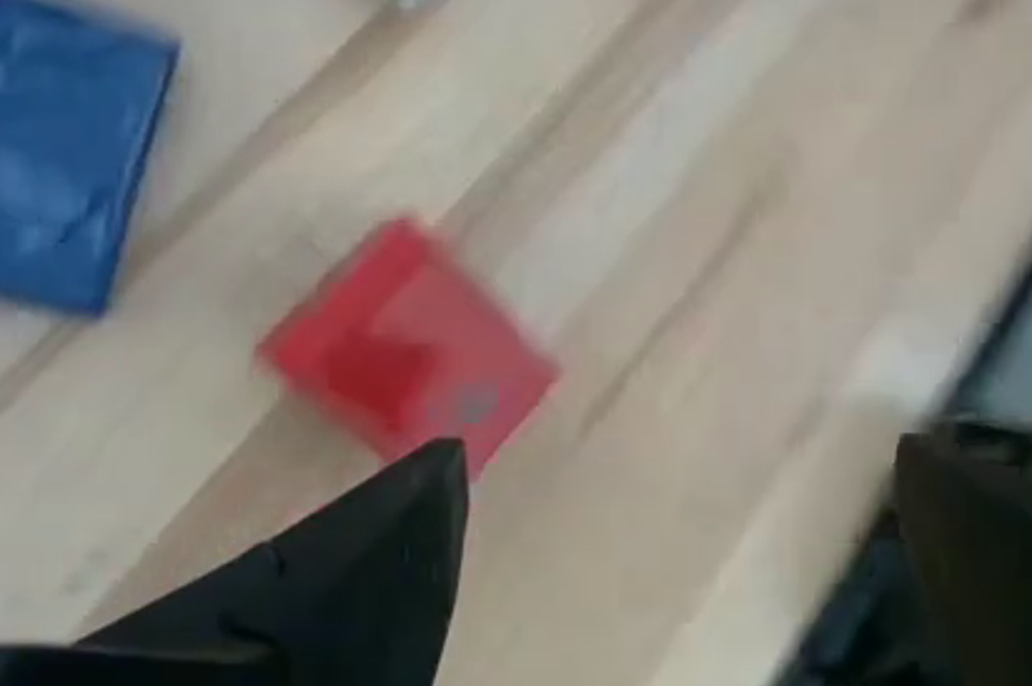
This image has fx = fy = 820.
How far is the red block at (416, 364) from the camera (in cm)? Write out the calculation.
Real size ~ 5.5 cm
Endpoints: (331, 279), (497, 445)
Apparent size = sqrt((497 - 331)**2 + (445 - 279)**2) = 235 px
Depth = focal length * real size / apparent size = 820 * 5.5 / 235 = 19.2 cm
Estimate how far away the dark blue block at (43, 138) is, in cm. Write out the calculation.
Real size ~ 6.0 cm
Endpoints: (0, 294), (81, 8)
Apparent size = sqrt((81 - 0)**2 + (294 - 8)**2) = 297 px
Depth = focal length * real size / apparent size = 820 * 6.0 / 297 = 16.6 cm
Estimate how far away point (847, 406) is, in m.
0.29
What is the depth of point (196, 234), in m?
0.19
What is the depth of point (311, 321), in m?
0.18
